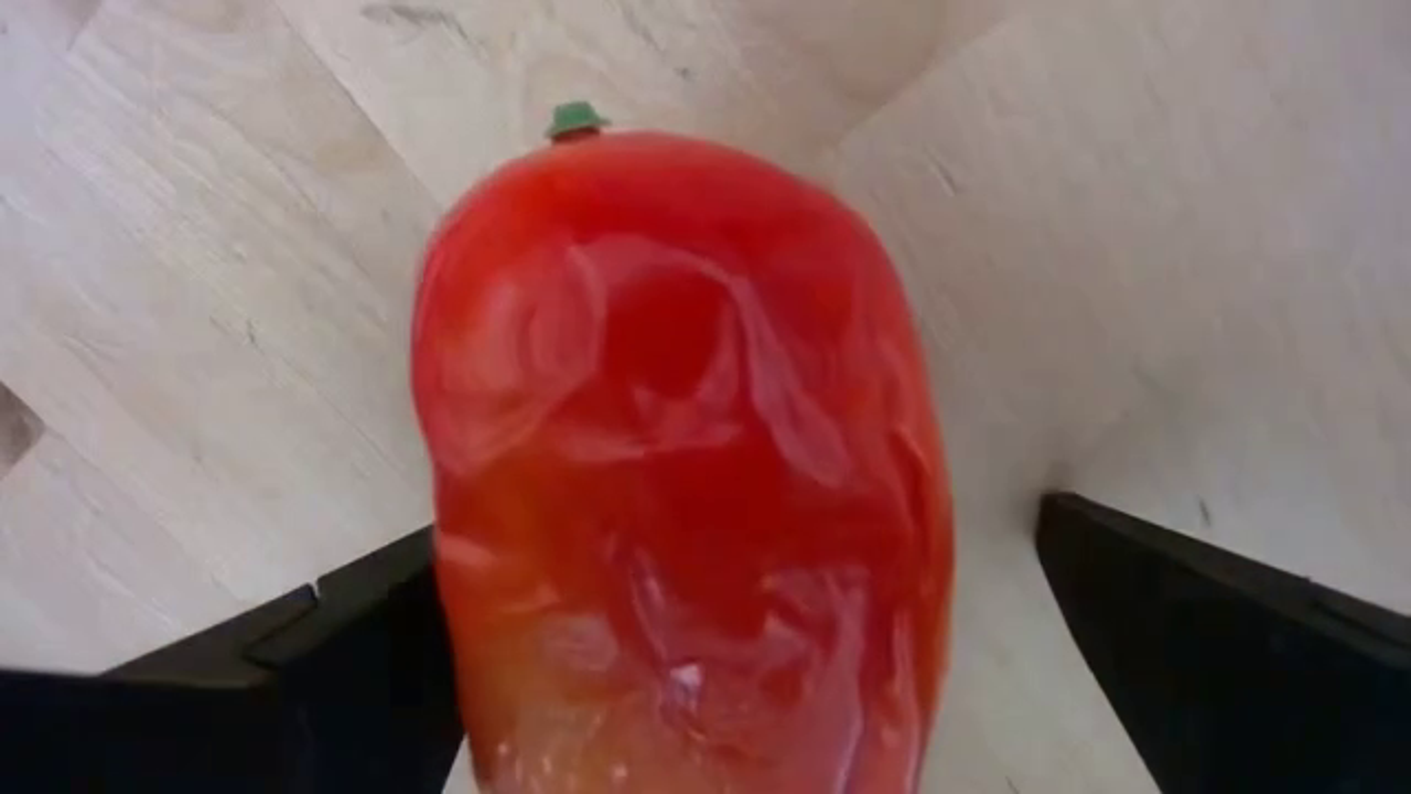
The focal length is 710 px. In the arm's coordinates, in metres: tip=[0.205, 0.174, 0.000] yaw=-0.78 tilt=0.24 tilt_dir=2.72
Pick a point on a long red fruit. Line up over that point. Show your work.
Long red fruit: at (697, 548)
Going straight down, the gripper lands at: (778, 519)
Error right in the image ≈ -0.003 m
Error up in the image ≈ 0.021 m (as if seen from straight overhead; perspective puts the point's pixel below the landing spot)
Image right, in the arm's axes = (cos(yaw), sin(yaw)) = (cos(-0.78), sin(-0.78)) = (0.711, -0.703)
Image up, in the arm's axes = (-sin(yaw), cos(yaw)) = (0.703, 0.711)
Move = error right * image right + error up * image up = -0.003 * (0.711, -0.703) + 0.021 * (0.703, 0.711) = (0.013, 0.017) m
Goal = tip + move = (0.205, 0.174) + (0.013, 0.017) = (0.218, 0.191) m
Distance to move = sqrt(0.013^2 + 0.017^2) = 0.021 m
Lined up before the move (within 0.02 m)? 0.021 >= 0.02, so no
